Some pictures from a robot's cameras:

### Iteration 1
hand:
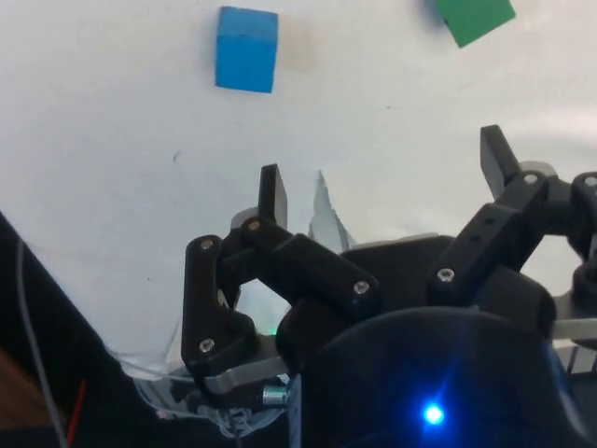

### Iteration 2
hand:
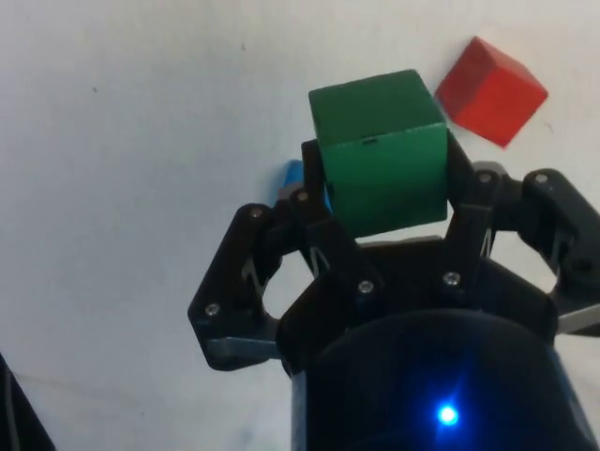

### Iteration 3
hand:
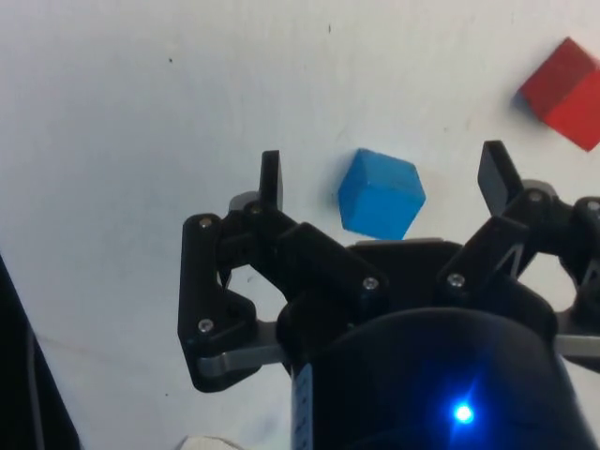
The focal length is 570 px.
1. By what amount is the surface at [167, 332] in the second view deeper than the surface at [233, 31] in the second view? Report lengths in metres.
0.191
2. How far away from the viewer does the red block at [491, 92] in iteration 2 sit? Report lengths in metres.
0.394
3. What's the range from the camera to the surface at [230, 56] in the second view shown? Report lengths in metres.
0.415
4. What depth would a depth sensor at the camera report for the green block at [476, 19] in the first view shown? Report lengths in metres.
0.451
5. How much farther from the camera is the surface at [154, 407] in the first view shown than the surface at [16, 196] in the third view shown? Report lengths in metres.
0.556
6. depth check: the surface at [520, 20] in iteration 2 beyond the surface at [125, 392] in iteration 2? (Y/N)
N
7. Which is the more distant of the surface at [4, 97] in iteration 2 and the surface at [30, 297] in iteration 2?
surface at [30, 297] in iteration 2
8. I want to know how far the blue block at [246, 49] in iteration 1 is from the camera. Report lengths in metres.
0.464
